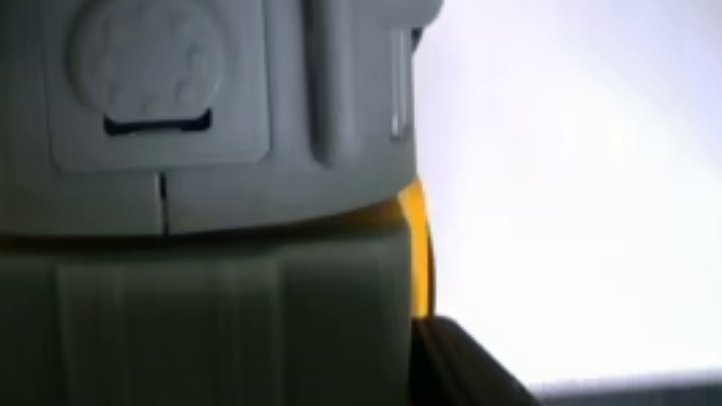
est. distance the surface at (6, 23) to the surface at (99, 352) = 1 inch
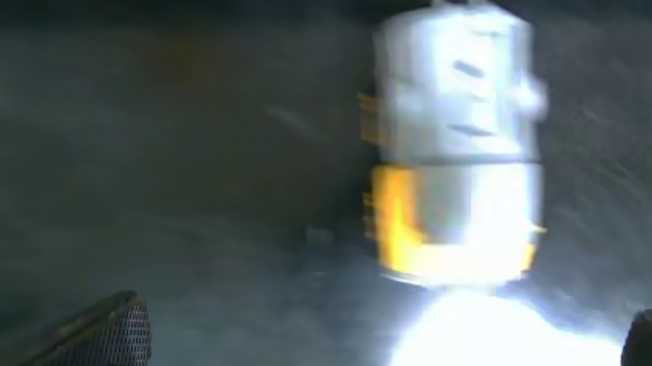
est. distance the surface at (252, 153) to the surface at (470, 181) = 4 inches
